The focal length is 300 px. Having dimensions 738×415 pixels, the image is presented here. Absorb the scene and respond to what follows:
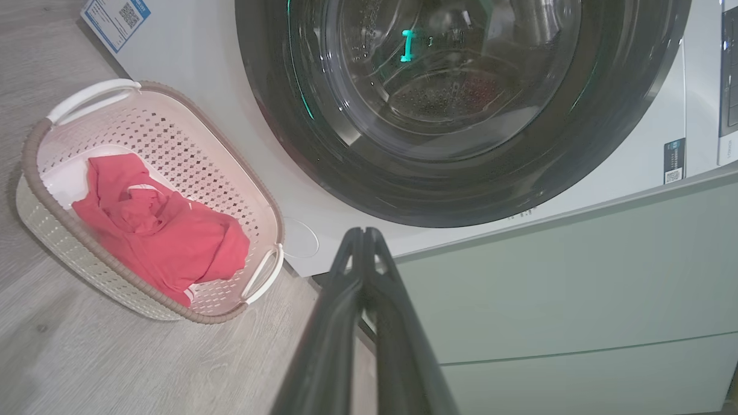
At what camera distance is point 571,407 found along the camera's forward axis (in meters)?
0.84

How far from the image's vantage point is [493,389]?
0.87 meters

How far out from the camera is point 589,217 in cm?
47.7

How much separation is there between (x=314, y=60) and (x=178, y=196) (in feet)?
0.88

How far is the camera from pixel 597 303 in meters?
0.58

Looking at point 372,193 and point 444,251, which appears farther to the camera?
point 444,251

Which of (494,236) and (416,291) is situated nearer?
(494,236)

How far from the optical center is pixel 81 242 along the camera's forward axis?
11.00 inches

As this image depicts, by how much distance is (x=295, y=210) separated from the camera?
0.58 meters

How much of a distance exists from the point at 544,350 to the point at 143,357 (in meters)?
0.84

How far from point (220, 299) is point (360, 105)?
1.172 feet

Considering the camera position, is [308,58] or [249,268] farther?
[249,268]

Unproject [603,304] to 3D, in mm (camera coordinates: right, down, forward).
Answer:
(480, 199, 577)

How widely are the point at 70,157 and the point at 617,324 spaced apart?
40.08 inches

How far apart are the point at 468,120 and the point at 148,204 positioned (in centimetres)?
45.2

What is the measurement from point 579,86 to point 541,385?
2.723ft

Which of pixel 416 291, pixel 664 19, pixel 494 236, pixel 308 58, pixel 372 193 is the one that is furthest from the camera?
pixel 416 291

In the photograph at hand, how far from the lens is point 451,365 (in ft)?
2.73

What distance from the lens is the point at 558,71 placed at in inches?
13.91

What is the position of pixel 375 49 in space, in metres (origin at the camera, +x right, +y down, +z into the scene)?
(0.009, -0.225, 0.429)

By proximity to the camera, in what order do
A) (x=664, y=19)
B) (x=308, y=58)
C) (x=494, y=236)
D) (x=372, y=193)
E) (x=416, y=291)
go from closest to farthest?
(x=664, y=19)
(x=308, y=58)
(x=372, y=193)
(x=494, y=236)
(x=416, y=291)

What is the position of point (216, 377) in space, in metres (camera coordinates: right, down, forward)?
(-0.262, 0.292, 0.488)

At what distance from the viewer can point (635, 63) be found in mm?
308
